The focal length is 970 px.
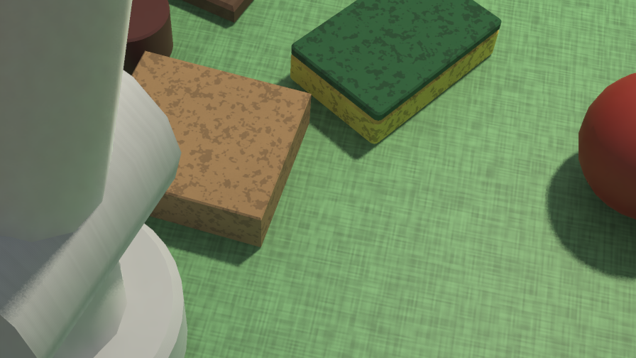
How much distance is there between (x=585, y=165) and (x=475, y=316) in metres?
0.087

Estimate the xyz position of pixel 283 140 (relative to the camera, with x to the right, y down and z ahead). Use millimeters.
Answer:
(-16, -18, 451)

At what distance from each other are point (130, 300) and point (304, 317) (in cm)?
8.0

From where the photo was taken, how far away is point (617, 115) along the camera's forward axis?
42.9cm

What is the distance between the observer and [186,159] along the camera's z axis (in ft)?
1.450

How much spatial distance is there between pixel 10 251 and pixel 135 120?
62 millimetres

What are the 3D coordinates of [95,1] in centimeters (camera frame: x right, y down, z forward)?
(-4.8, -3.8, 20.7)

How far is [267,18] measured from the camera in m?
0.531

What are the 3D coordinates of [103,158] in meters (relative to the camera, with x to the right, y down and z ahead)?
(-0.062, -0.006, 0.280)

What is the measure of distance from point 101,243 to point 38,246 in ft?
0.085

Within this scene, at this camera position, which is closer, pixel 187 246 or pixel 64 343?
pixel 64 343

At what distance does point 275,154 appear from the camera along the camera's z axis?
1.464 feet

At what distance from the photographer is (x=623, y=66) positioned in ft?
1.718

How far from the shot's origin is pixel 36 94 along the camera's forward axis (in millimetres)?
223

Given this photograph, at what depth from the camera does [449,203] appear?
465 mm

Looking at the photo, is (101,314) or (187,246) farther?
(187,246)

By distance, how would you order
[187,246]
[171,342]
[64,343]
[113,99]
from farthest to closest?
1. [187,246]
2. [171,342]
3. [64,343]
4. [113,99]

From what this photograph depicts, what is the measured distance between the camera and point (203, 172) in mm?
438

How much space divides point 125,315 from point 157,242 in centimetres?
3.6

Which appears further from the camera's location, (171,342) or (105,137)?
(171,342)

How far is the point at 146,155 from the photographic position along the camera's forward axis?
12.68 inches

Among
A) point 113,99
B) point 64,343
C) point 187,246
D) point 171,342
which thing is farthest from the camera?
point 187,246

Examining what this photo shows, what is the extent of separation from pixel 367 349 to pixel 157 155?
0.143 meters
